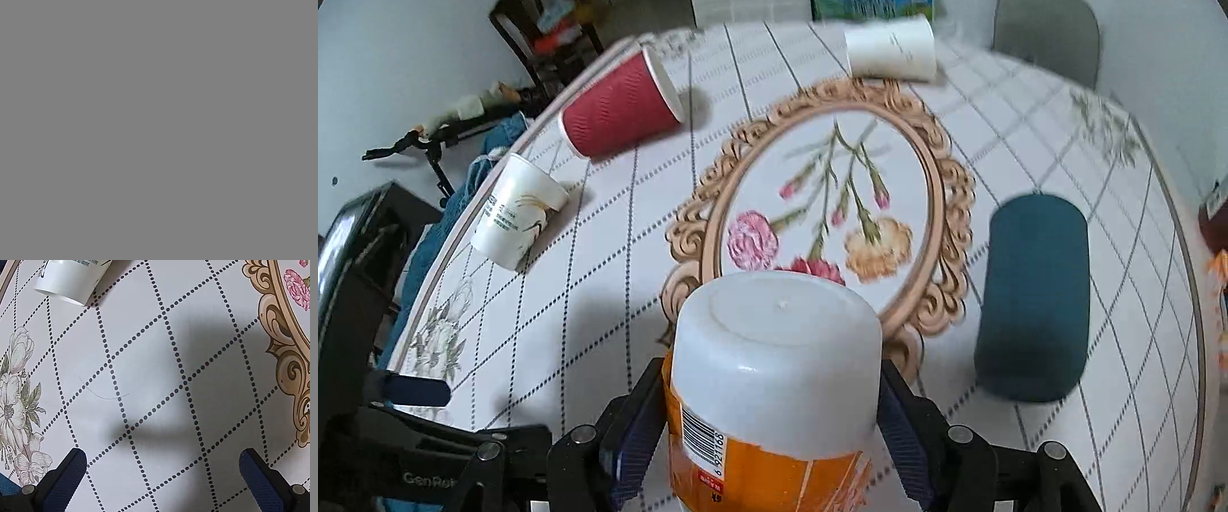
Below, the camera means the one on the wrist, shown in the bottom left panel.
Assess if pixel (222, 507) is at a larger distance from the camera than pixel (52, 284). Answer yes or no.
Yes
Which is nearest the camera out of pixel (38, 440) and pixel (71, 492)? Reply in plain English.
Pixel (71, 492) is nearer the lens.
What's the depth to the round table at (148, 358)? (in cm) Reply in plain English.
I'd say 16 cm.
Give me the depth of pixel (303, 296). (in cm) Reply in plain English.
Estimated at 14 cm.
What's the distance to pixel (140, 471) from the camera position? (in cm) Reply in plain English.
Estimated at 16 cm.
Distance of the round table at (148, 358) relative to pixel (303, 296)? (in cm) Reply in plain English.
Just about 19 cm.
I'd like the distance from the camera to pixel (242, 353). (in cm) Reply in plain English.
Its depth is about 15 cm.
